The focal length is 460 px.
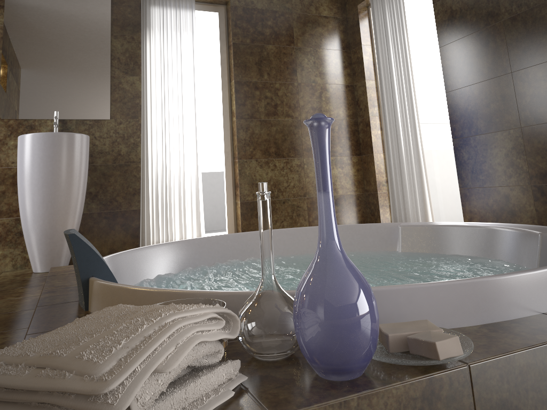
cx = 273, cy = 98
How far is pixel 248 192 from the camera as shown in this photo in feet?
13.0

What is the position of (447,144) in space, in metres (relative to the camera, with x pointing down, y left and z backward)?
(0.42, -1.62, -4.28)

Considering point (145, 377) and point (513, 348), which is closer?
point (145, 377)

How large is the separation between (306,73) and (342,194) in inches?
46.9

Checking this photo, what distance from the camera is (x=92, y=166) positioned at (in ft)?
11.6

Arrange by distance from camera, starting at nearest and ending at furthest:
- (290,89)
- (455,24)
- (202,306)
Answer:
(202,306) < (455,24) < (290,89)

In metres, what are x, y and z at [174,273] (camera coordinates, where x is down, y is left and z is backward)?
(0.80, 0.45, -2.11)

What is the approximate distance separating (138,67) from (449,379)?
3.49 m

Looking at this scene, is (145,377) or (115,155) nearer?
(145,377)

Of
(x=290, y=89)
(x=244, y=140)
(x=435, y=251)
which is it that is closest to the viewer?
(x=435, y=251)

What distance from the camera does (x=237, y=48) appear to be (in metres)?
4.23

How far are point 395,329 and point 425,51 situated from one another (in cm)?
399

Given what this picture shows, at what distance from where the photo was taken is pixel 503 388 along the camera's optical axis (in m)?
0.74

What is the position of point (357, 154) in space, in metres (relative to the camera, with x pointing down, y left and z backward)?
(0.54, -0.82, -4.49)

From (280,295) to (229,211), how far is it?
325 cm

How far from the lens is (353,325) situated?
2.21 ft

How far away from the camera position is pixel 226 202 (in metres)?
4.00

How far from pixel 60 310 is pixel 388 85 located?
3.28 meters

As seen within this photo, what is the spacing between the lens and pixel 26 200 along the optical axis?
3004mm

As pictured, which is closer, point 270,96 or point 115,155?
point 115,155

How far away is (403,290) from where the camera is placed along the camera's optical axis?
91 cm

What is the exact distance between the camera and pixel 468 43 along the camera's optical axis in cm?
331

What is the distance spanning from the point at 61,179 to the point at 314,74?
2437mm
